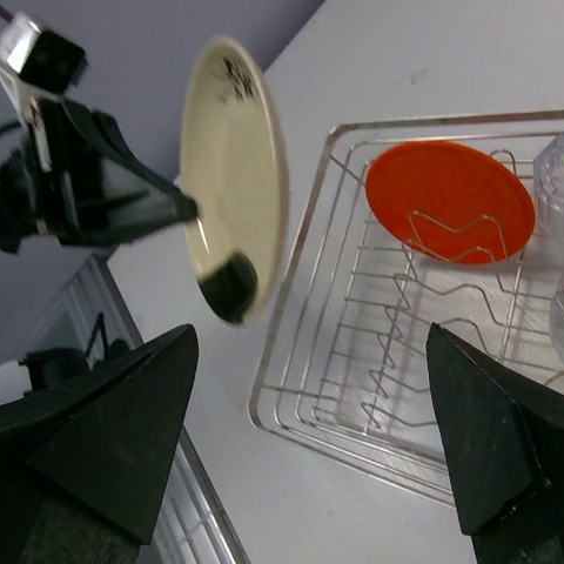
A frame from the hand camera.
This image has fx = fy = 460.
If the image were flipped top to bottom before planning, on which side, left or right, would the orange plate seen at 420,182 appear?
right
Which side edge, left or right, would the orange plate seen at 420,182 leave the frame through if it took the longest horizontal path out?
left
